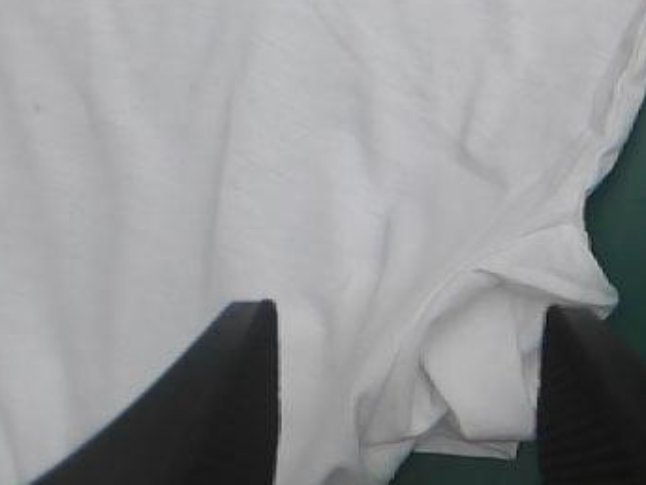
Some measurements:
gripper tip distance to the bunched folds seen at (504, 367) ... 9.1 in
